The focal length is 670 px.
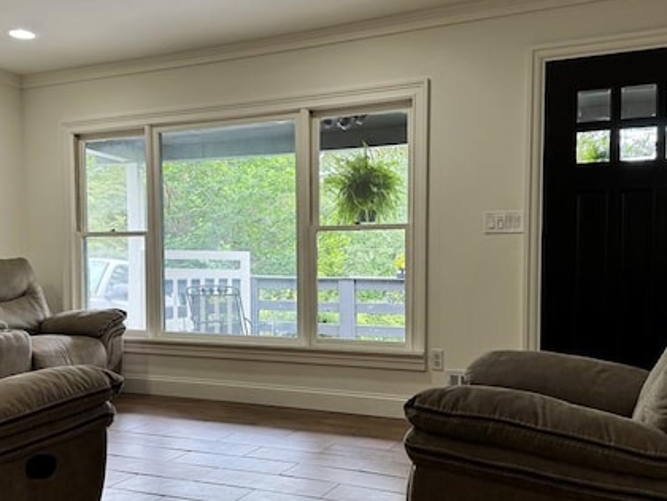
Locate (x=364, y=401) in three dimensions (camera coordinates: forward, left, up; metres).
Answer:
(4.27, -0.20, -0.97)

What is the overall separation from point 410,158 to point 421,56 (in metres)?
0.61

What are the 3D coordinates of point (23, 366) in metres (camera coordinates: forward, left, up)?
(3.89, 1.85, -0.69)

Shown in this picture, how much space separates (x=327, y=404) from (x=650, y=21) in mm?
2872

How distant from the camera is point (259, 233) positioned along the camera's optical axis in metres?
4.72

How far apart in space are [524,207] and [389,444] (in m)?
1.54

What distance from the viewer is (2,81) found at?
17.3 feet

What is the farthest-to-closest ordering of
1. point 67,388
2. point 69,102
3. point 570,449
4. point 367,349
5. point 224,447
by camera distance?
point 69,102, point 367,349, point 224,447, point 67,388, point 570,449

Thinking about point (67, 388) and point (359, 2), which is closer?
point (67, 388)

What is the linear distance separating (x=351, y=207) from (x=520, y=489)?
3.05m

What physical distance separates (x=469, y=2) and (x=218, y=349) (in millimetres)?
2752

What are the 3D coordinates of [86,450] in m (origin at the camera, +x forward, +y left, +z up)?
(1.96, 0.74, -0.60)

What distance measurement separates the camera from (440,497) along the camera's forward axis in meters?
1.58

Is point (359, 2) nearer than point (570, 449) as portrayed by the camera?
No

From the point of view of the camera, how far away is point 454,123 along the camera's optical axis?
410cm

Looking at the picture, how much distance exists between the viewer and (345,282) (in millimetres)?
4441

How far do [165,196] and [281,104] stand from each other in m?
1.18

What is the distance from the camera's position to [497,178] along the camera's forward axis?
3992 mm

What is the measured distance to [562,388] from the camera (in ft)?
7.30

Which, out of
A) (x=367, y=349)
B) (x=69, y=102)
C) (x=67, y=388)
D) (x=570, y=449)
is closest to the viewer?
(x=570, y=449)

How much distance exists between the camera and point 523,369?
2.33 m

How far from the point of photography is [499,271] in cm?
397

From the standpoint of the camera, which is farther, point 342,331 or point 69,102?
point 69,102
